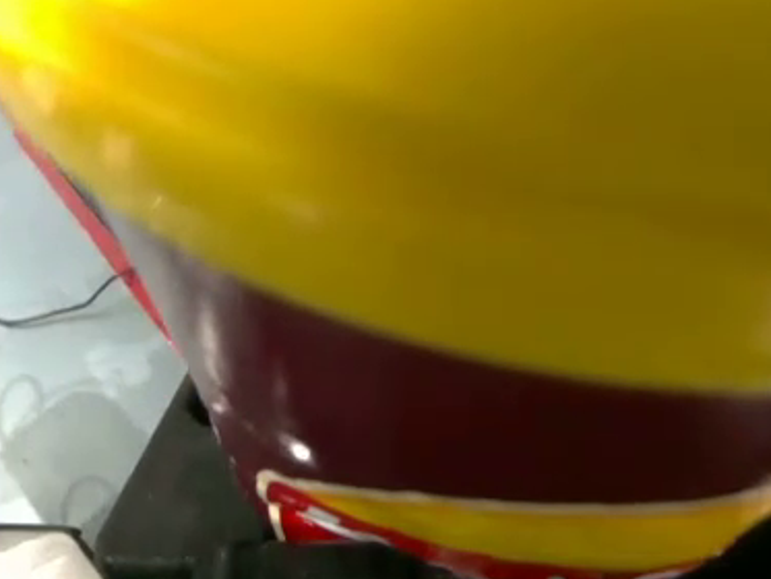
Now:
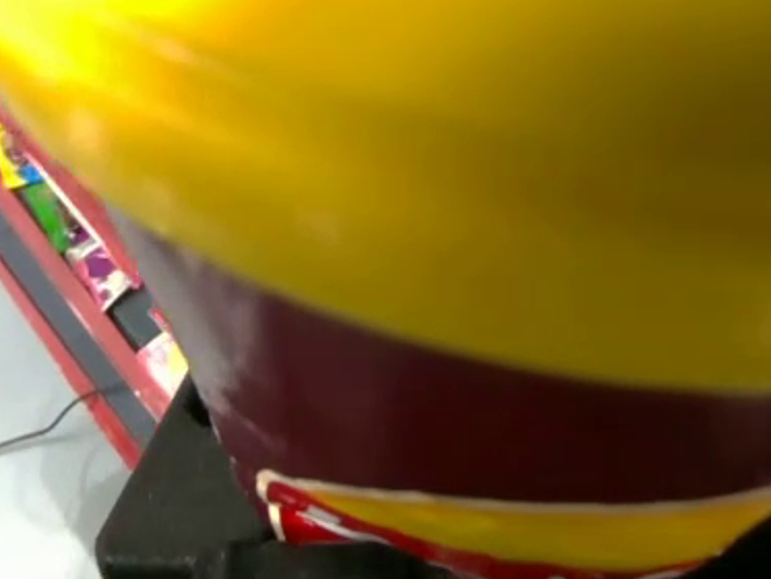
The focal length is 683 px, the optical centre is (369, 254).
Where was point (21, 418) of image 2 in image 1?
[55, 293]
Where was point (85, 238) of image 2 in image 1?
hidden
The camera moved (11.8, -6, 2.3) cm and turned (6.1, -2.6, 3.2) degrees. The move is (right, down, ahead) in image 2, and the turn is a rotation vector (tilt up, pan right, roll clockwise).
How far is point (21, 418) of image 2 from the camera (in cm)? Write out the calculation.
In image 1: (55, 293)
Lens distortion: small
Corrected for the turn = (55, 293) rotated by (-6.1, 2.6, -3.2) degrees = (93, 382)
Disparity in x = 93 - 21 = 72 px
Pixels from centre = 93 - 369 = -276 px
Depth = (focal length · move right - pixels from centre · move ahead) / disparity = (683 · 11.8 - (-276) · 2.3) / 72 = (8059.4 - (-634.8)) / 72 = 8694.2 / 72 = 120.8 cm
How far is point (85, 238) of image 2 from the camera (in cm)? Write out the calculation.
In image 1: hidden, so can't triangulate
Depth by eye ≈ 83.2 cm
